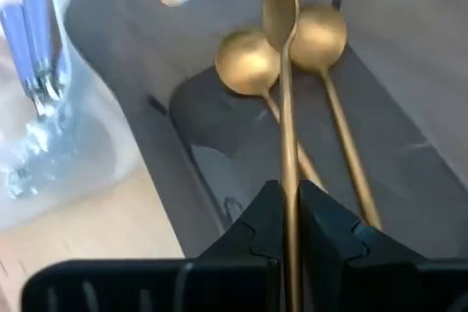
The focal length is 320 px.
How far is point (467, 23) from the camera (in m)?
0.204
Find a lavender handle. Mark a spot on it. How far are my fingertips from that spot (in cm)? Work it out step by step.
Where the fingertips would meet: at (294, 191), depth ~ 10.9 cm
Lavender handle: at (38, 12), depth ~ 23.1 cm
Forward = object depth - fingertip depth = 23.1 - 10.9 = 12.2 cm
Right of the fingertips ~ -17.6 cm
Down from the fingertips ~ -11.1 cm
Distance = sqrt(forward**2 + right**2 + down**2) = sqrt(12.2**2 + (-17.6)**2 + (-11.1)**2) = 24.1 cm
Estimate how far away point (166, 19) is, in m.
0.231
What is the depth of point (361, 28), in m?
0.209
